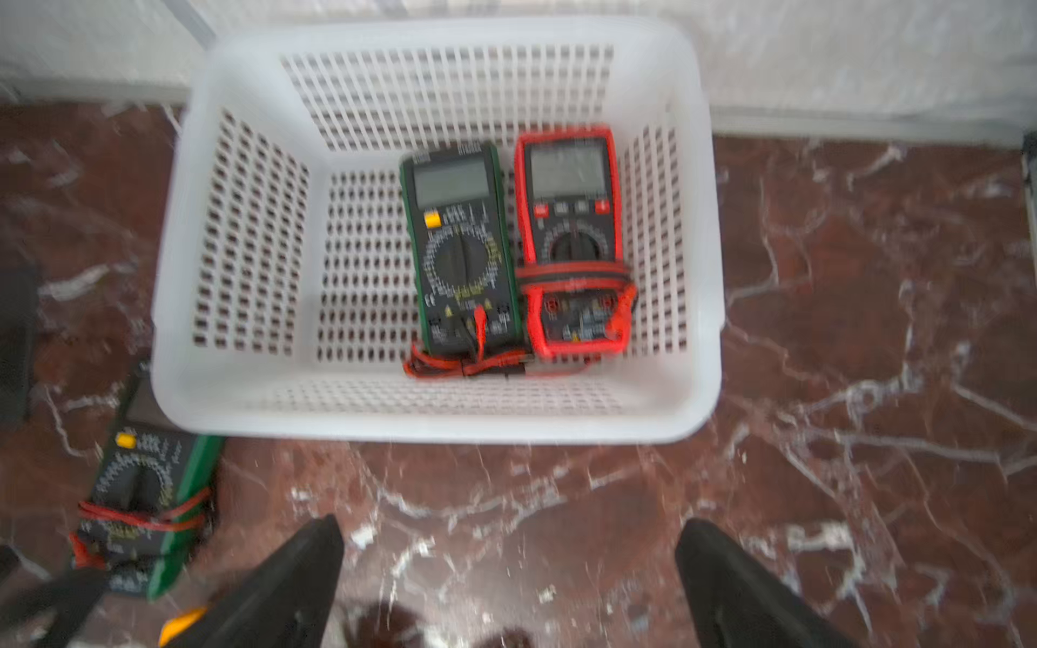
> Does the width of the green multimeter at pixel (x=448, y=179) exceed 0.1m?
no
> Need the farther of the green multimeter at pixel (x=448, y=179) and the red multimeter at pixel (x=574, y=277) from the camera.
green multimeter
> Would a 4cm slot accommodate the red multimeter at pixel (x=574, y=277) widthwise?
no
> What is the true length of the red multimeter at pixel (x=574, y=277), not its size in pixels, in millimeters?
168
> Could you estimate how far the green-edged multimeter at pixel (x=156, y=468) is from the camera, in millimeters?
294
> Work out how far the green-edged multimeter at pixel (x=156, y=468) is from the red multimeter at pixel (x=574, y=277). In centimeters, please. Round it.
36
